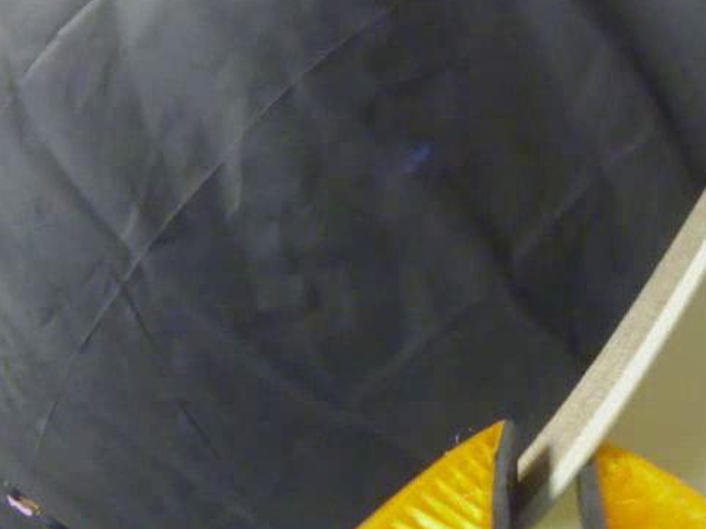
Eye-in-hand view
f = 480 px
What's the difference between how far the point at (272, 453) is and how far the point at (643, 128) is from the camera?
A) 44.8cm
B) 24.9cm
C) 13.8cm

C

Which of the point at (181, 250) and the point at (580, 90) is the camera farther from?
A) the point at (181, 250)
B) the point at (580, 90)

A

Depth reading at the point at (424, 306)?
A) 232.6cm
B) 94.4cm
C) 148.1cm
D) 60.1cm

D

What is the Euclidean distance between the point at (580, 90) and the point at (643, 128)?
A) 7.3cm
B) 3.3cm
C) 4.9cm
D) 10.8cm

D

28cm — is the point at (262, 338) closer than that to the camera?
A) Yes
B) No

B

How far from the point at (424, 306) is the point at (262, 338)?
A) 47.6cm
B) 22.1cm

B

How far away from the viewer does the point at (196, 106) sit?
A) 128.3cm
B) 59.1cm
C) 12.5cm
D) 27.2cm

B

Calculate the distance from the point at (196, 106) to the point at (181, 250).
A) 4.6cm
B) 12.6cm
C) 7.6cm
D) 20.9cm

D

